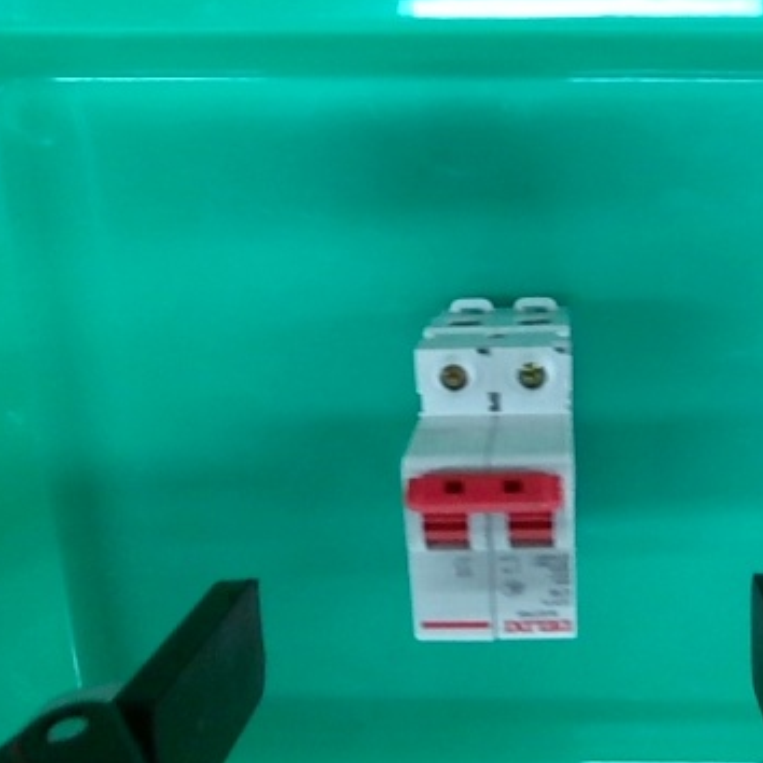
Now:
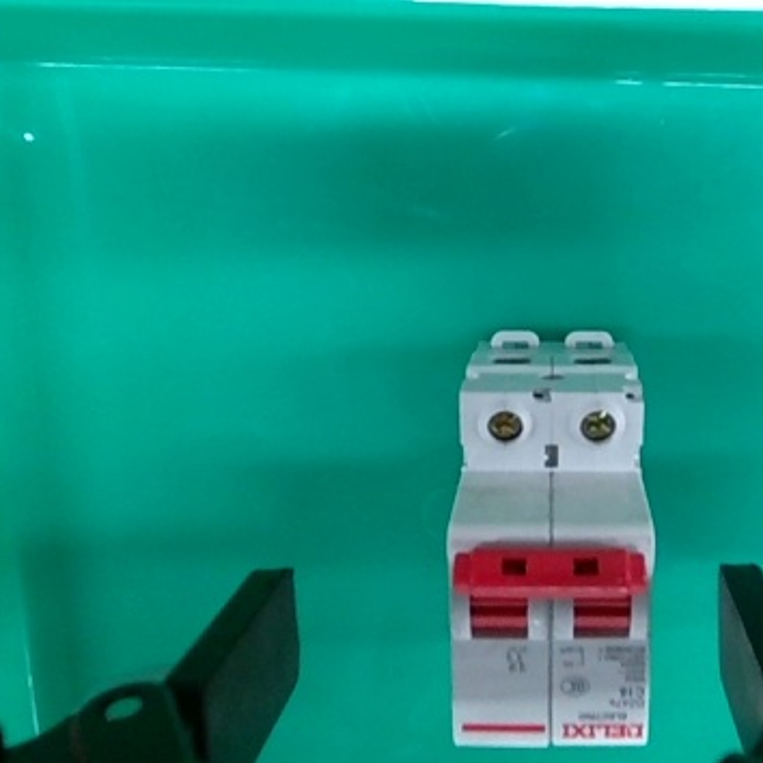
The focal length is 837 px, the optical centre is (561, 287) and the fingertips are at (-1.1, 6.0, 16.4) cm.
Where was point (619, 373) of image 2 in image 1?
[553, 331]
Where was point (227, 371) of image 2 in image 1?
[224, 339]
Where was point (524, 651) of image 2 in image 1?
[469, 560]
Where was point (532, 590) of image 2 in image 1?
[468, 506]
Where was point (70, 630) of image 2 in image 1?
[99, 568]
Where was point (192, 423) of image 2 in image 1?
[196, 384]
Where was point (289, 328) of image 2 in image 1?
[277, 300]
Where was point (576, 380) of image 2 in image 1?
[515, 337]
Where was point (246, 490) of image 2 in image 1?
[245, 441]
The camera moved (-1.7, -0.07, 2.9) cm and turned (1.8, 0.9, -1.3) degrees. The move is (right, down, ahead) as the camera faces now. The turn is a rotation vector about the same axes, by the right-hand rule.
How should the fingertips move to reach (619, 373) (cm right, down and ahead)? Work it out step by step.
In image 1: (553, 331)
Lens distortion: small
Without the rotation = (553, 331) rotated by (-1.8, -0.9, 1.3) degrees = (539, 357)
Parallax in x = 539 − 619 = -80 px
Pixels from centre = 539 − 561 = -22 px
Depth = (focal length × move right − pixels from centre × move ahead) / parallax = (837 × (-1.7) − (-22) × 2.9) / (-80) = (-1422.9 − (-63.8)) / (-80) = -1359.1 / (-80) = 17.0 cm
Right of the camera = (x − centre x) × depth / focal length = (619 − 561) × 17.0 / 837 = 1.2 cm
Down from the camera = (y − centre y) × depth / focal length = (373 − 287) × 17.0 / 837 = 1.7 cm
From the fingertips = (right, down, depth) − fingertips = (1.2, 1.7, 17.0) − (-1.1, 6.0, 16.4) = (2.3, -4.3, 0.6) cm
Between the fingers? no
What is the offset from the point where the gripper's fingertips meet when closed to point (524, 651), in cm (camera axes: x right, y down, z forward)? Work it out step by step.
In image 1: (469, 560)
Lens distortion: small
Without the rotation = (469, 560) rotated by (-1.8, -0.9, 1.3) degrees = (448, 588)
Parallax in x = 448 − 524 = -76 px
Pixels from centre = 448 − 561 = -113 px
Depth = (focal length × move right − pixels from centre × move ahead) / parallax = (837 × (-1.7) − (-113) × 2.9) / (-76) = (-1422.9 − (-327.7)) / (-76) = -1095.2 / (-76) = 14.4 cm
Right of the camera = (x − centre x) × depth / focal length = (524 − 561) × 14.4 / 837 = -0.6 cm
Down from the camera = (y − centre y) × depth / focal length = (651 − 287) × 14.4 / 837 = 6.3 cm
From the fingertips = (right, down, depth) − fingertips = (-0.6, 6.3, 14.4) − (-1.1, 6.0, 16.4) = (0.5, 0.3, -2.0) cm
Between the fingers? yes
